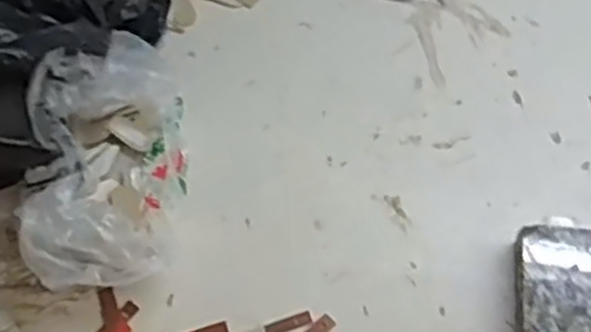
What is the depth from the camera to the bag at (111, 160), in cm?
52.1
